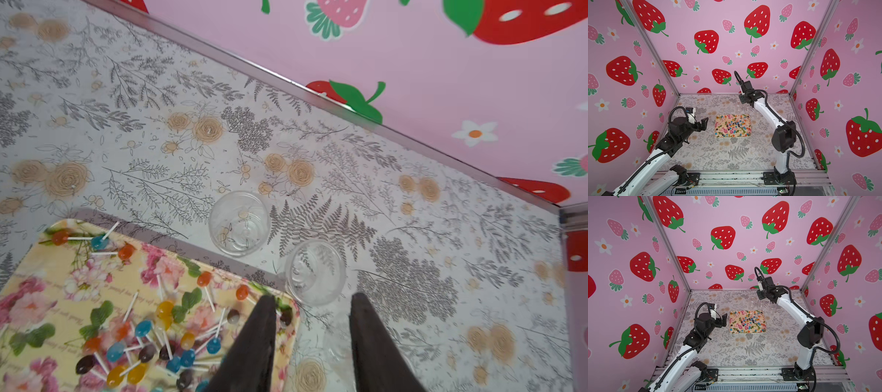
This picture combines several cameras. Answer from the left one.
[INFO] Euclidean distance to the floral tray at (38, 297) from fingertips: 33.9 cm
